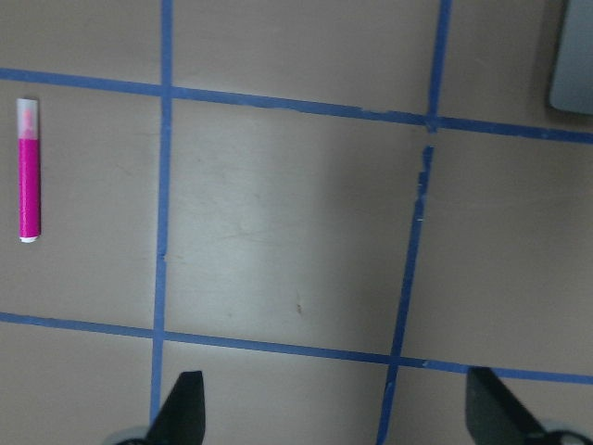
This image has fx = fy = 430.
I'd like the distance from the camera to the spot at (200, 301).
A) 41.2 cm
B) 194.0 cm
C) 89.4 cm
A
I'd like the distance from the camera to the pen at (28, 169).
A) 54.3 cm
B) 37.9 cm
B
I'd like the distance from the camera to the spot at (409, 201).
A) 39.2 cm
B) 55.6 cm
A
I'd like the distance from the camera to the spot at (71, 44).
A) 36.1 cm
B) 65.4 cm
A
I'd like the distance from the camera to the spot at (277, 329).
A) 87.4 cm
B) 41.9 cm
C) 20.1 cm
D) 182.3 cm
B
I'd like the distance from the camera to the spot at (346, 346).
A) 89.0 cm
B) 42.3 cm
B
